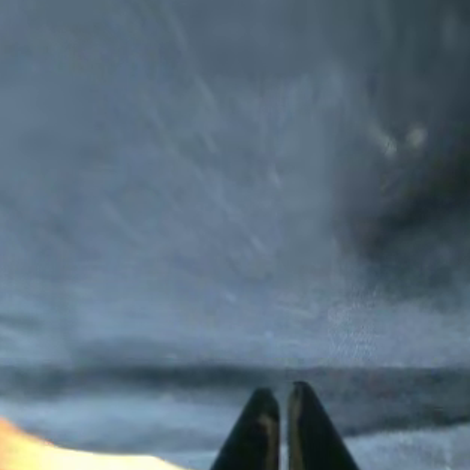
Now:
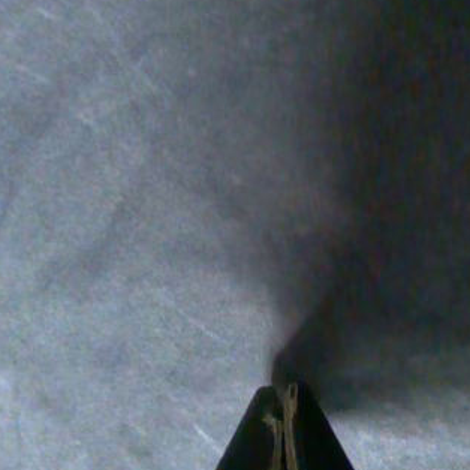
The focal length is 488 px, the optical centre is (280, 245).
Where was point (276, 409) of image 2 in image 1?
on the gripper
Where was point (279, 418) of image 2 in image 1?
on the gripper
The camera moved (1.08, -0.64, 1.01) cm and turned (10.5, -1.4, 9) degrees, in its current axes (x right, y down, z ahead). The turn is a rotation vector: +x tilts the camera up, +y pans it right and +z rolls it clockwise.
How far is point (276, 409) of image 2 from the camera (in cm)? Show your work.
Same point in image 1: it moves with the camera, so can't triangulate
Depth by eye ≈ 8.4 cm
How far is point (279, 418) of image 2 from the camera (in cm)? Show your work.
Same point in image 1: it moves with the camera, so can't triangulate
Depth by eye ≈ 8.3 cm
